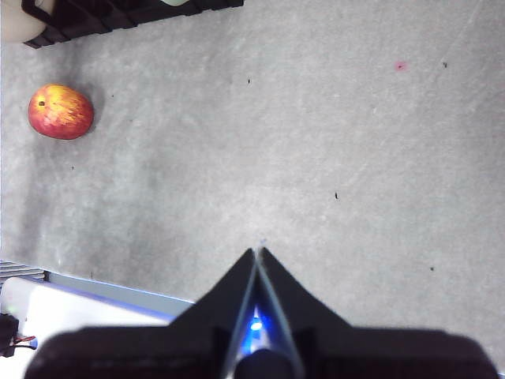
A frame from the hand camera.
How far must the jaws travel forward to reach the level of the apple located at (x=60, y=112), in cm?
35.2
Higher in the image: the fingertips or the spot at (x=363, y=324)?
the fingertips
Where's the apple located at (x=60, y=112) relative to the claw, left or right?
left
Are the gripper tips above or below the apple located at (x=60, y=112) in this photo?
below
